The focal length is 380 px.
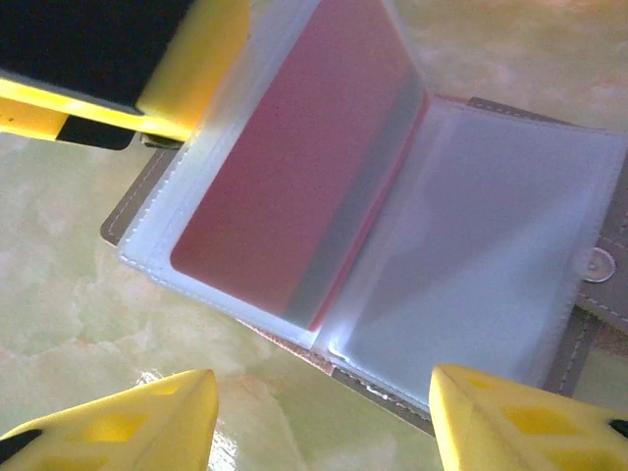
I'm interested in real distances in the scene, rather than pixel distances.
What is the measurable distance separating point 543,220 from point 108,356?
0.485 feet

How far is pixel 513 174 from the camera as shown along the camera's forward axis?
0.376 feet

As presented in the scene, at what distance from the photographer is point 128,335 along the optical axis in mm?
135

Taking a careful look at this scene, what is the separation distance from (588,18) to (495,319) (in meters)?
0.120

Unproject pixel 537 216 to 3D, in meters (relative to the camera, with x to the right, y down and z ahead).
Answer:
(0.063, -0.006, 0.108)

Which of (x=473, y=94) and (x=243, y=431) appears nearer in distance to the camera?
(x=243, y=431)

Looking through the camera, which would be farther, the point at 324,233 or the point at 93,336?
the point at 93,336

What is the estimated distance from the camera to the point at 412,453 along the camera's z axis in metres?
0.104

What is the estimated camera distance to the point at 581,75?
13.2 centimetres

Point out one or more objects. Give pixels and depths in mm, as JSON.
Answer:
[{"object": "red card", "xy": [285, 186], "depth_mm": 89}, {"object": "snap stud", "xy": [597, 260], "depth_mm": 101}]

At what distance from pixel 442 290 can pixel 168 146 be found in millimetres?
80

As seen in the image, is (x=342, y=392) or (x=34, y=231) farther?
(x=34, y=231)

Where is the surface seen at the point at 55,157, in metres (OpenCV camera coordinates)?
(-0.119, -0.036, 0.173)

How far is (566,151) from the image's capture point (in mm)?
113

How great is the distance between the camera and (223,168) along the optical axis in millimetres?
73

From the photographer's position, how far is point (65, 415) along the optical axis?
0.069 meters

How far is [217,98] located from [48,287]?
0.416 feet

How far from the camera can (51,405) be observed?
13.2 centimetres
